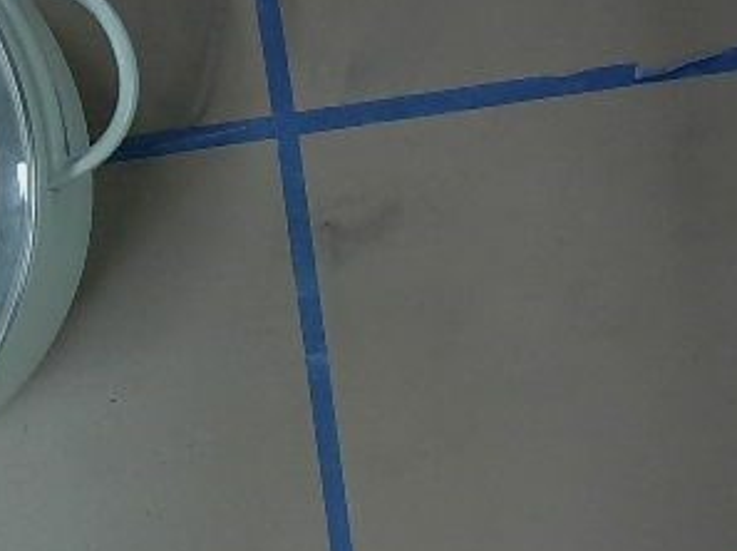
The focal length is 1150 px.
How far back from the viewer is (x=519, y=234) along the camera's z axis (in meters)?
0.511

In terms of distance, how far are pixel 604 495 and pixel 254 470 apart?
0.518 ft

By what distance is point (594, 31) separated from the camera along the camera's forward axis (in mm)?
507

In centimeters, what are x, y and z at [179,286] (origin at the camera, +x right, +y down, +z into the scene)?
(-8.3, 0.5, 49.8)

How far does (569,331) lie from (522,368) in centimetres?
2.6

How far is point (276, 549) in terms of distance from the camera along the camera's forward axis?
1.684 feet

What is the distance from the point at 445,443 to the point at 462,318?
2.22 inches

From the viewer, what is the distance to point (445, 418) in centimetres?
51.6

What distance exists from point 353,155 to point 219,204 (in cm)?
6.2

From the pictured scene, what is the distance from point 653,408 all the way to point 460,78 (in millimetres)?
170

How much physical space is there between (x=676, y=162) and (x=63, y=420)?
0.292 m

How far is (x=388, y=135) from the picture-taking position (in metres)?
0.502

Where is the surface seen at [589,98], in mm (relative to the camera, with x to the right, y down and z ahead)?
(95, -77, 509)

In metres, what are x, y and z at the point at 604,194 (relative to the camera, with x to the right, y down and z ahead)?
(0.102, -0.035, 0.514)

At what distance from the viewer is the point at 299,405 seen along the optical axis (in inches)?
20.01

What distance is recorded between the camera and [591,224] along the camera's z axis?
51.4 centimetres

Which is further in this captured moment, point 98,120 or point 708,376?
point 708,376

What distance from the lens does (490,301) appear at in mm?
513

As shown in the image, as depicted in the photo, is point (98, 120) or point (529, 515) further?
point (529, 515)

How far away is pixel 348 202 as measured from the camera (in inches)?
19.78
